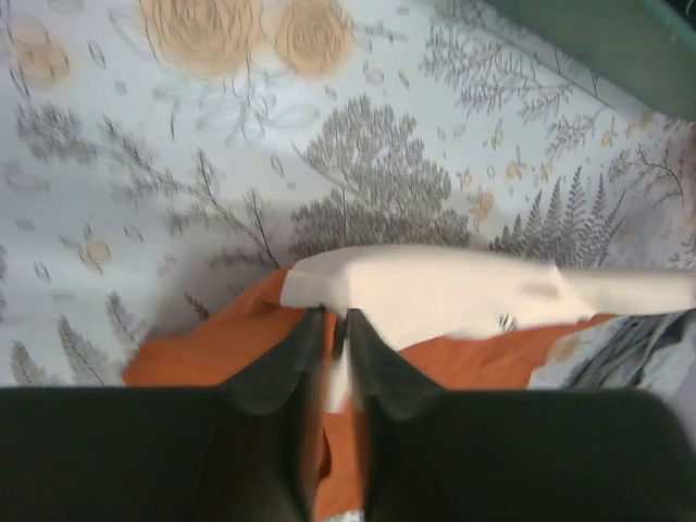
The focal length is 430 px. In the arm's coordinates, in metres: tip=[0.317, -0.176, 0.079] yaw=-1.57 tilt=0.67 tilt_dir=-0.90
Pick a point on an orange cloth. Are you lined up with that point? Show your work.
Orange cloth: pixel (203, 358)
Spot straight below the gripper: (331, 313)
Offset right in the image ≈ -0.039 m
Offset up in the image ≈ -0.034 m
Image right, in the arm's axes = (cos(yaw), sin(yaw)) = (cos(-1.57), sin(-1.57)) = (0.001, -1.000)
Image up, in the arm's axes = (-sin(yaw), cos(yaw)) = (1.000, 0.001)
Move = offset right × image right + offset up × image up = -0.039 × (0.001, -1.000) + (-0.034) × (1.000, 0.001) = (-0.034, 0.039) m
Target = tip + move = (0.317, -0.176) + (-0.034, 0.039) = (0.283, -0.137) m
Length of the move = √((-0.034)² + 0.039²) = 0.052 m
Lined up (within 0.02 m)? 0.052 ≥ 0.02, so no
